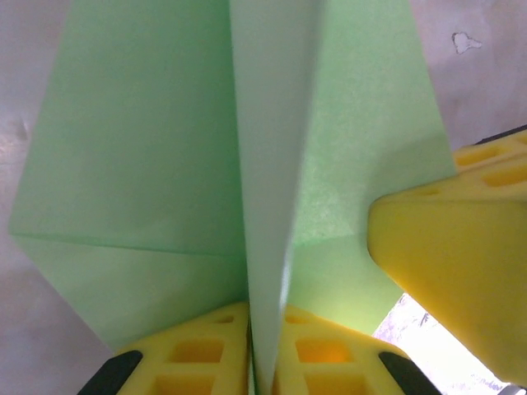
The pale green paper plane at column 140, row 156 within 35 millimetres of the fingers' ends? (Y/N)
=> N
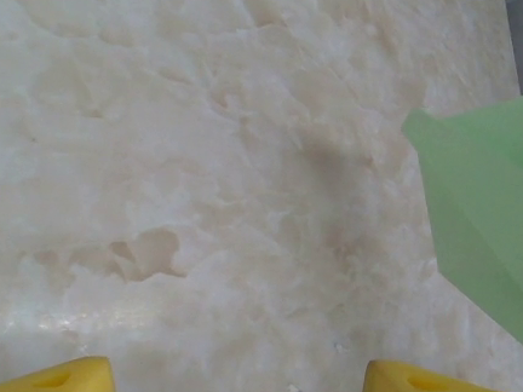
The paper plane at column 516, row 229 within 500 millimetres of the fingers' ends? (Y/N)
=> Y
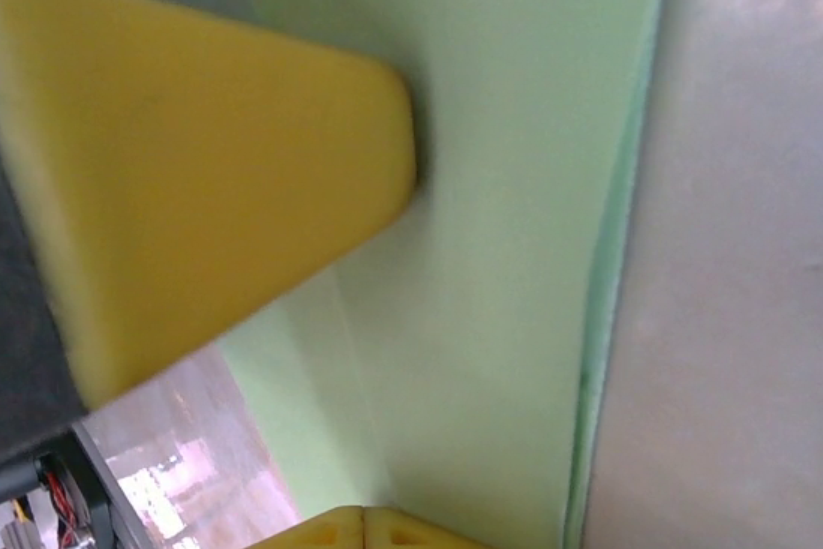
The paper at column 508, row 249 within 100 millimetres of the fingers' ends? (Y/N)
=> Y
